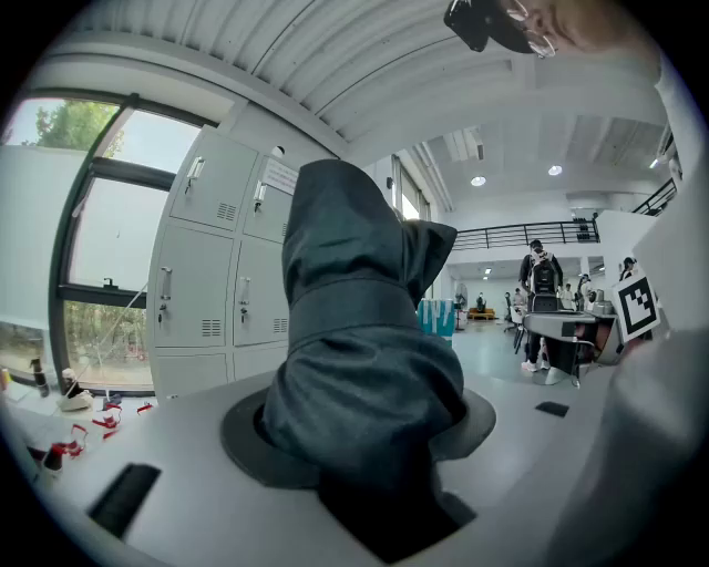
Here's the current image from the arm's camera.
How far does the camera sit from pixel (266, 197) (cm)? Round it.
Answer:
66 centimetres.
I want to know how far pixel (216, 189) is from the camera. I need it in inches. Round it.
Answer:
19 inches.
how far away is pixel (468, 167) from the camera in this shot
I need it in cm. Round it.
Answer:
379 centimetres.
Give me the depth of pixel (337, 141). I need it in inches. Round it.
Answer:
57 inches.
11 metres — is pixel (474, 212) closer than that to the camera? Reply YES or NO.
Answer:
YES.
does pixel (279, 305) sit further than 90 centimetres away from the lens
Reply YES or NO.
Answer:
NO.
